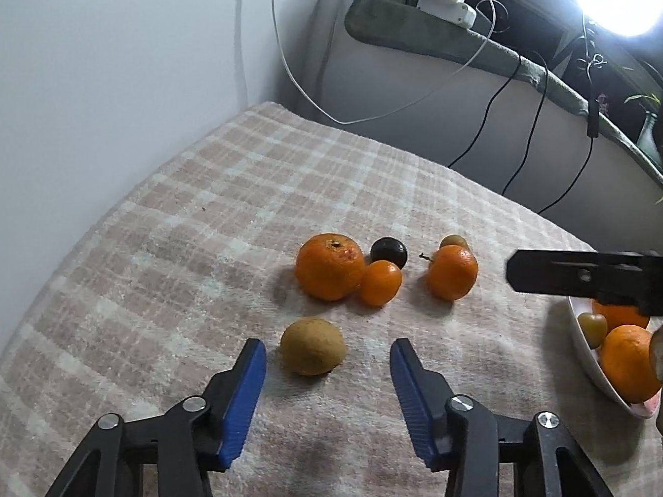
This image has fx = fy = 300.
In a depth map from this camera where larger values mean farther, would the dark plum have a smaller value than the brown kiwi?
no
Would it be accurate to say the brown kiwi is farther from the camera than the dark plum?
no
